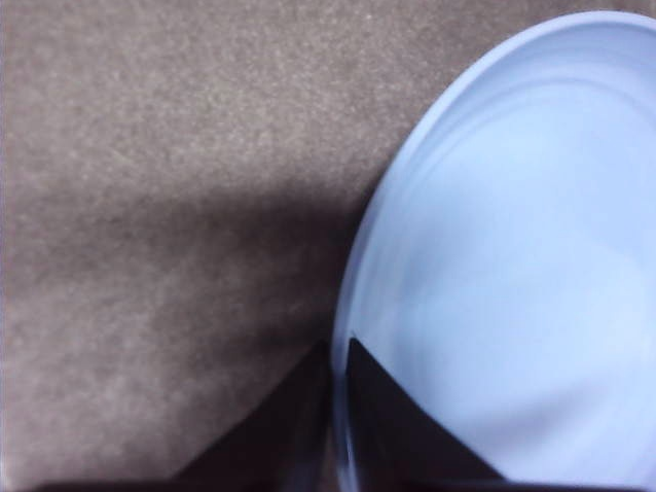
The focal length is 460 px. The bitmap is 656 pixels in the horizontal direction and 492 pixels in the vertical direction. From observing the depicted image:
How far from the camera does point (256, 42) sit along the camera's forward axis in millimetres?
116

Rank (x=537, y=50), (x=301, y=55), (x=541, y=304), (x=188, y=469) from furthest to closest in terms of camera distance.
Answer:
(x=541, y=304) → (x=537, y=50) → (x=301, y=55) → (x=188, y=469)

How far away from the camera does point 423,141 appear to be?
134 mm

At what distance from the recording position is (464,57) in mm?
142

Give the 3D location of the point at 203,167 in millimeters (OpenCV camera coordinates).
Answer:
(-30, -19, 113)

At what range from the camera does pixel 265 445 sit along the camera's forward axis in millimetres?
75

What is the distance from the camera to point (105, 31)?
0.103 m

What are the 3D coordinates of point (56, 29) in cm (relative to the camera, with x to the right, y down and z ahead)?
(-5.7, -4.6, 9.9)

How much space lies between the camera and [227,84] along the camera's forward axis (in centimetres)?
11.4

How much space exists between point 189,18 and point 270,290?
69 millimetres

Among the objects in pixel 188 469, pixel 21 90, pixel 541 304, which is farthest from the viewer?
pixel 541 304

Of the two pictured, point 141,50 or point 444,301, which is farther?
point 444,301

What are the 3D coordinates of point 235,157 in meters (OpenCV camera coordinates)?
(-0.023, -0.022, 0.116)

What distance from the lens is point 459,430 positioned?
0.150 metres

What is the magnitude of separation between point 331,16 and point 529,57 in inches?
2.48

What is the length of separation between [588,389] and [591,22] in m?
0.130

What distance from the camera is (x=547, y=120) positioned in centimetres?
15.1

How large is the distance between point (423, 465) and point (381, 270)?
0.228 ft

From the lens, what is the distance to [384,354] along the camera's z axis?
134 mm

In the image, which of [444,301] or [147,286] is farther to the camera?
[444,301]

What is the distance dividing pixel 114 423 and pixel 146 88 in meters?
0.078

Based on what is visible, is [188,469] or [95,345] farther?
[95,345]
